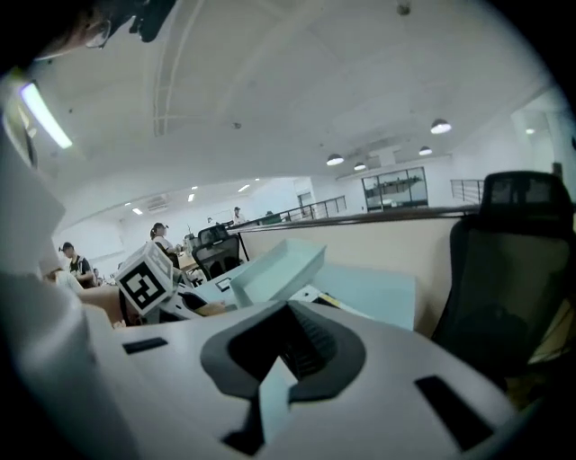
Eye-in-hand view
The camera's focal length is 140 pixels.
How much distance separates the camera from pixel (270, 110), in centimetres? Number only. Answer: 249.3
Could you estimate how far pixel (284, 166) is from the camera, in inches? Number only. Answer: 153.7
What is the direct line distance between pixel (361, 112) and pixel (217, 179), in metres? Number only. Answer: 4.255
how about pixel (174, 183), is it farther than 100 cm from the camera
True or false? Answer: True.
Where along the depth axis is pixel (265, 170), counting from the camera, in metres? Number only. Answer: 3.550
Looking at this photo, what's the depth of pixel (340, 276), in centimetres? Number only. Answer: 66.7
